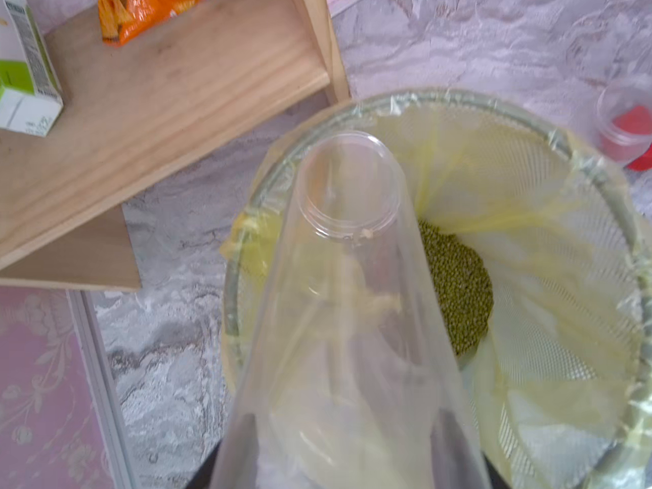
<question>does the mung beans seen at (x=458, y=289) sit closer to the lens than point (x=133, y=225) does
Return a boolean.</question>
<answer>True</answer>
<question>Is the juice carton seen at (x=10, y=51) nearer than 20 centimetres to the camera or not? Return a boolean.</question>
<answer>False</answer>
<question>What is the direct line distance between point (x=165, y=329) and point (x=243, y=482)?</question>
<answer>Around 486 millimetres.</answer>
